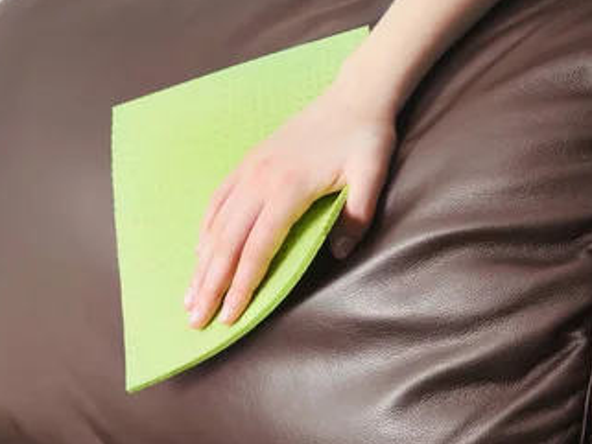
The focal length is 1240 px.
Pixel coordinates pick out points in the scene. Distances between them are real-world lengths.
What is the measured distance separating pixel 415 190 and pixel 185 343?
19 centimetres

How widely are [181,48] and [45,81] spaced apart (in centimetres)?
14

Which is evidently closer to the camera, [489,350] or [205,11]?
[489,350]

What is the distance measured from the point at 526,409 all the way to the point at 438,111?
0.69 ft

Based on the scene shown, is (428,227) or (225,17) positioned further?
(225,17)

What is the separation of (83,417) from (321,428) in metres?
0.23

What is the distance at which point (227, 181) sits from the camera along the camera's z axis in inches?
34.4

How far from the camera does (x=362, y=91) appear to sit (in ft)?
2.78

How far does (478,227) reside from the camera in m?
0.79

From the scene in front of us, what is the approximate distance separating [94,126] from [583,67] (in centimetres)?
39

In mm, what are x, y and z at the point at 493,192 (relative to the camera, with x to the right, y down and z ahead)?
(126, -19, 797)

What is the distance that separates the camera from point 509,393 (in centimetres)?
78

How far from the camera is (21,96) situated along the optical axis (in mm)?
1076

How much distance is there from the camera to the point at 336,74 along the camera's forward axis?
898 mm

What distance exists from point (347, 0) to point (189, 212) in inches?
8.1

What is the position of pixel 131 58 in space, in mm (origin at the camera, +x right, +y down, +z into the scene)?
(-133, -133, 1014)

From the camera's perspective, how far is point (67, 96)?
1.03m

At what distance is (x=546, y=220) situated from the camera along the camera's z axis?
30.9 inches

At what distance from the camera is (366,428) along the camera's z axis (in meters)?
0.79

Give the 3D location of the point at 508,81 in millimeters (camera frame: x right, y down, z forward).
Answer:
(138, -91, 821)

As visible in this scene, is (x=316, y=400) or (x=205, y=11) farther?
(x=205, y=11)
